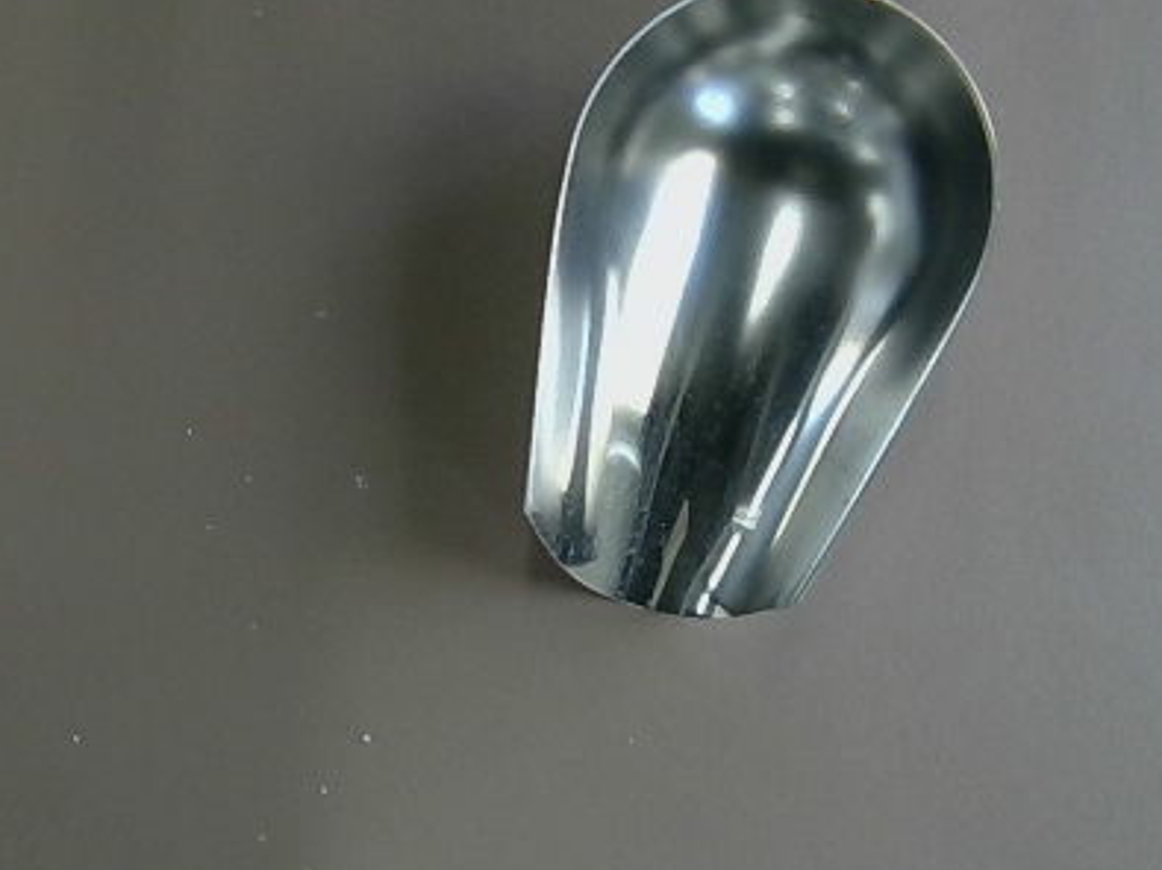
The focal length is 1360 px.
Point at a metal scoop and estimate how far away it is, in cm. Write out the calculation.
Pixel: (775, 210)
Opposite edges: (566, 186), (982, 248)
Apparent span = √((982 - 566)² + (248 - 186)²) = 421 px
Real span ≈ 9.5 cm
Depth = focal length · real span / apparent span = 1360 · 9.5 / 421 = 30.7 cm
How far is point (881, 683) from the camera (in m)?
0.34
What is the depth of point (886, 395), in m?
0.32
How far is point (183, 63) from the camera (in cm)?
33.9
